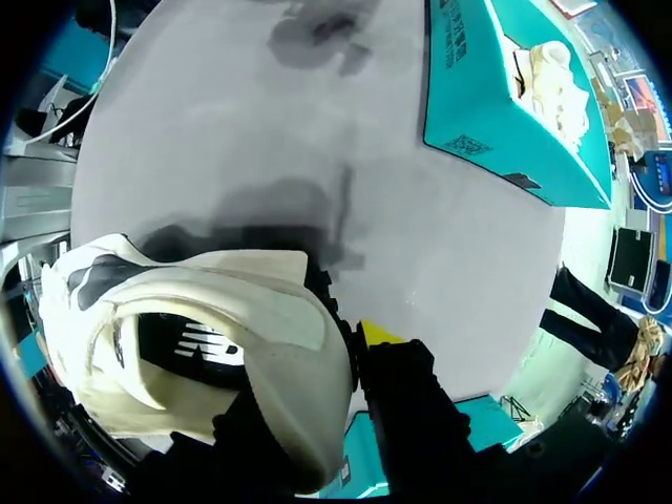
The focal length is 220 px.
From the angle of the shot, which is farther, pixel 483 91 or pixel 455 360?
pixel 455 360

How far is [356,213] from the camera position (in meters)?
0.234

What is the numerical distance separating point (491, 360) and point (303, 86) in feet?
1.674

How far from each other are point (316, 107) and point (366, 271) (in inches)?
7.56

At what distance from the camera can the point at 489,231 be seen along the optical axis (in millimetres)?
254

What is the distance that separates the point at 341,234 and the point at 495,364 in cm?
37.7

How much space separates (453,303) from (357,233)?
0.163 metres

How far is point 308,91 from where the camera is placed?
0.210 m

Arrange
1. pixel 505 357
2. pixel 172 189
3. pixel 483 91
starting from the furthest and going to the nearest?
pixel 505 357, pixel 172 189, pixel 483 91

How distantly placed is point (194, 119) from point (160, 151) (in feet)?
0.208

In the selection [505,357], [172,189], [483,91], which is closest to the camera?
[483,91]

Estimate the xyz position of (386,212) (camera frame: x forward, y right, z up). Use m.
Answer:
(0.237, 0.050, 0.032)

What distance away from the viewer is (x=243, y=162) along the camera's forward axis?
21.5cm

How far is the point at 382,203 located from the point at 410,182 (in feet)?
0.134

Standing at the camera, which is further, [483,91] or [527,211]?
[527,211]

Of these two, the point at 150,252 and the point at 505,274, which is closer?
the point at 150,252

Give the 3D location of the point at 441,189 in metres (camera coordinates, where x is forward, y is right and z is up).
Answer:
(0.240, 0.119, 0.062)

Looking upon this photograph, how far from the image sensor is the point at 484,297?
10.53 inches

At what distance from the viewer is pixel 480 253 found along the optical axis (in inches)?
10.12

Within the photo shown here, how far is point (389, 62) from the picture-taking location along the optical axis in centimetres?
21.2

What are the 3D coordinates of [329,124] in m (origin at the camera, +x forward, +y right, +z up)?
(0.218, -0.012, 0.127)

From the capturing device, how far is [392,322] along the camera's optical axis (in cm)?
25.6

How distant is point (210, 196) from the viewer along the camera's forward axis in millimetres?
216
